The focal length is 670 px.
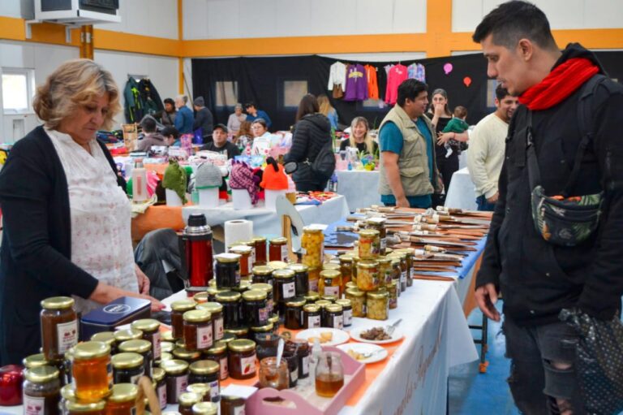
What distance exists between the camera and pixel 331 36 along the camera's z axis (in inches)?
577

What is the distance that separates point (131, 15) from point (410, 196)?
11.5 metres

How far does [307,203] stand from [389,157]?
0.95m

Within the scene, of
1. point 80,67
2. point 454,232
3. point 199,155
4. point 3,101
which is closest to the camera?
point 80,67

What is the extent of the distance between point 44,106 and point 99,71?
0.67 ft

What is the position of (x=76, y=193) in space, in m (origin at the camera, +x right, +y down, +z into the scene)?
(-0.74, -0.04, 2.11)

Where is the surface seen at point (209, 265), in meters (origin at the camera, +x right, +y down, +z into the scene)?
(-0.33, 0.19, 2.18)

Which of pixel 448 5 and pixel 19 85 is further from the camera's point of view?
pixel 448 5

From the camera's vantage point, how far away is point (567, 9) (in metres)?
13.0

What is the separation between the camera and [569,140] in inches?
72.2

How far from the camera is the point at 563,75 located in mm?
1829

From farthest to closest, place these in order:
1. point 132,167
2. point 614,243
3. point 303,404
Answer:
1. point 132,167
2. point 614,243
3. point 303,404

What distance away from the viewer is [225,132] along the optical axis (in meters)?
7.74

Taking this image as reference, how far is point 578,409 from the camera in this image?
1.82 meters

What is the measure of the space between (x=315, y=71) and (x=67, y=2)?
539 centimetres

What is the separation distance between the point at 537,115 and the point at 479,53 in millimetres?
12047

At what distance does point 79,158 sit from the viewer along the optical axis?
7.04ft

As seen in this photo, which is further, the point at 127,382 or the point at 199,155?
the point at 199,155

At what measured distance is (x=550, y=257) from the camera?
1.86 m

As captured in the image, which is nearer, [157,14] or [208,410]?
[208,410]

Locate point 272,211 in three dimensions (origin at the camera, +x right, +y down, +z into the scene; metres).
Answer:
(-0.27, 0.03, 4.57)

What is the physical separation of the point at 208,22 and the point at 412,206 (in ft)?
40.7

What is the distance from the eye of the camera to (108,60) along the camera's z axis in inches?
528
